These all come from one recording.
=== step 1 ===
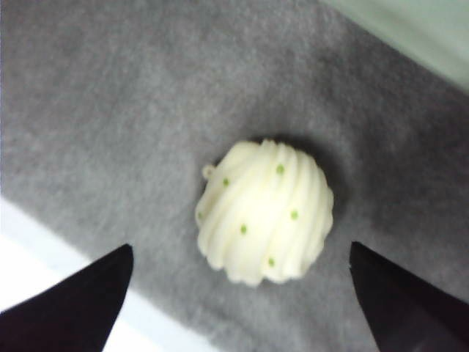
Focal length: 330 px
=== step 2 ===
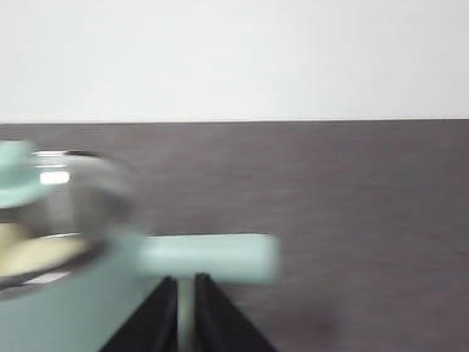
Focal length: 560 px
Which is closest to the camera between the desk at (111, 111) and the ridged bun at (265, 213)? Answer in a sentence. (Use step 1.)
That would be the ridged bun.
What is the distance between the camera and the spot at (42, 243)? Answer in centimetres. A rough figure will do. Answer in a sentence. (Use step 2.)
The depth is 36 cm.
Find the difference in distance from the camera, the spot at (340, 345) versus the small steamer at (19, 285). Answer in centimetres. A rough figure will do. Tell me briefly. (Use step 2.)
14 cm, approximately.
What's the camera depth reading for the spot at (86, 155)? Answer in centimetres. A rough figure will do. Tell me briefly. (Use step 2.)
About 40 cm.
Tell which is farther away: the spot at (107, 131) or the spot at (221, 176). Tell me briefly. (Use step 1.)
The spot at (107, 131).
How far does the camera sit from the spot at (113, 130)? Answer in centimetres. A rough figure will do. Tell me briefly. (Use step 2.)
Approximately 81 cm.
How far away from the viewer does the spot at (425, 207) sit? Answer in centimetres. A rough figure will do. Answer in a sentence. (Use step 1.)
That's 14 cm.
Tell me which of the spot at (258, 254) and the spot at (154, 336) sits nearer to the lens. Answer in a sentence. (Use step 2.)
The spot at (154, 336) is in front.
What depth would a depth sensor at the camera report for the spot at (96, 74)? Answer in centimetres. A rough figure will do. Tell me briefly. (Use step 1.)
15 cm, roughly.
